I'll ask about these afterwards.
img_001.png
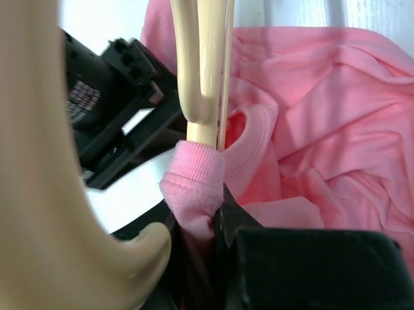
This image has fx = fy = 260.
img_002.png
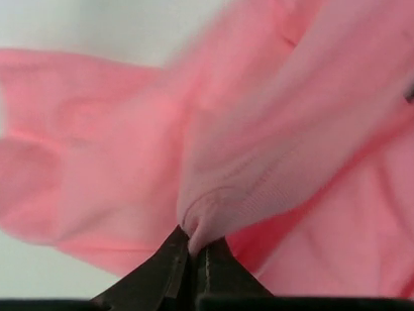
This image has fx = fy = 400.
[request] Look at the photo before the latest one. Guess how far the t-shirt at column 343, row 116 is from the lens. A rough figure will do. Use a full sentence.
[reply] The camera is separated from the t-shirt at column 343, row 116 by 21 cm.
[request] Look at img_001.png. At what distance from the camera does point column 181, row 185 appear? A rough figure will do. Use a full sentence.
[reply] The distance between the lens and point column 181, row 185 is 9 cm.
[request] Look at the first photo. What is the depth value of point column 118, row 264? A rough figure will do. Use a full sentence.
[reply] Along the camera's viewing axis, point column 118, row 264 is 5 cm out.
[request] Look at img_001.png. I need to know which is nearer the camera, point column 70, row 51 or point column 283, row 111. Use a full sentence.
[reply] When point column 70, row 51 and point column 283, row 111 are compared by distance to the camera, the closer is point column 70, row 51.
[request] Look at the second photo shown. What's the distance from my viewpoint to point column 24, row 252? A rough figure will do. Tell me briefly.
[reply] Point column 24, row 252 is at a depth of 26 cm.
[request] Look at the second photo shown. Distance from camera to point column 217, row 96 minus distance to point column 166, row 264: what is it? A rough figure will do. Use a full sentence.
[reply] Taking point column 166, row 264 as the reference, point column 217, row 96 is farther away by 10 cm.
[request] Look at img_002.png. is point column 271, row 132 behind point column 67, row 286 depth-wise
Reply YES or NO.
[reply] NO
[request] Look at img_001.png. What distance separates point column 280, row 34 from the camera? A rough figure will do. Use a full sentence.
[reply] The distance between the lens and point column 280, row 34 is 22 cm.
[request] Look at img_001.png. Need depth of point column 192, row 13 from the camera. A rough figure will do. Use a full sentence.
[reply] The estimated depth of point column 192, row 13 from the camera is 8 cm.
